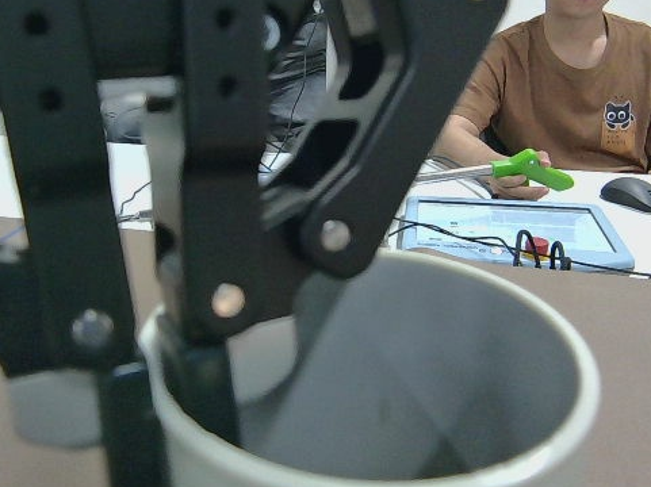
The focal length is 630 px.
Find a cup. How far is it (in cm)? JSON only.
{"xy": [420, 382], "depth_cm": 15.5}
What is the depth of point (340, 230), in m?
0.107
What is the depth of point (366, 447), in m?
0.158
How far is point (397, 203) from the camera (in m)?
0.111
